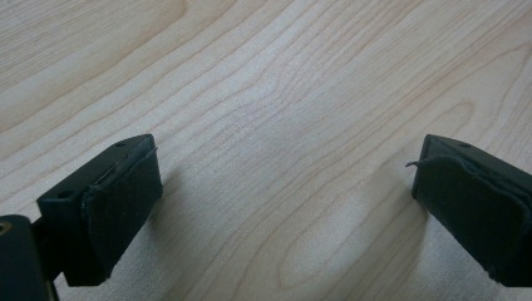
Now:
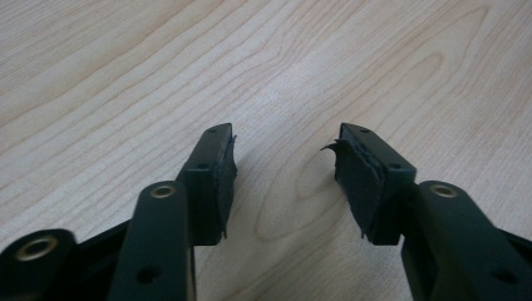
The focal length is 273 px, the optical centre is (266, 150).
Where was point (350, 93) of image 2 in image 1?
[356, 148]
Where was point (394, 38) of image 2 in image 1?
[416, 78]
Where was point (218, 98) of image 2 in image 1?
[196, 144]
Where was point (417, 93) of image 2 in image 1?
hidden
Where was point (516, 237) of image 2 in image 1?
on the gripper
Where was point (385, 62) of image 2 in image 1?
[403, 109]
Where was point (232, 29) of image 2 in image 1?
[223, 55]
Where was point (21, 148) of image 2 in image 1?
out of view
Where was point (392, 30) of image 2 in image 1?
[413, 68]
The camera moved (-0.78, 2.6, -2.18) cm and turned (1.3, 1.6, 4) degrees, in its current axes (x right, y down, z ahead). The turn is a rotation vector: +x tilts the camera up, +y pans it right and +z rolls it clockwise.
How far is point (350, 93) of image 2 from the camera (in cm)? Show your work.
In image 1: (356, 148)
Lens distortion: small
Without the rotation = (356, 148) rotated by (-1.3, -1.6, -4) degrees = (347, 148)
Parallax in y = 148 - 93 = 55 px
Pixels from centre = 148 - 150 = -2 px
Depth = (focal length · move down - pixels from centre · move ahead) / parallax = (273 · 2.6 - (-2) · (-2.18)) / 55 = (709.8 - 4.36) / 55 = 705.44 / 55 = 12.8 cm
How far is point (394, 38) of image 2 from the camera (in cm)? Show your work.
In image 1: (416, 78)
Lens distortion: small
Without the rotation = (416, 78) rotated by (-1.3, -1.6, -4) degrees = (400, 76)
Parallax in y = 76 - 38 = 38 px
Pixels from centre = 76 - 150 = -74 px
Depth = (focal length · move down - pixels from centre · move ahead) / parallax = (273 · 2.6 - (-74) · (-2.18)) / 38 = (709.8 - 161.32) / 38 = 548.48 / 38 = 14.4 cm
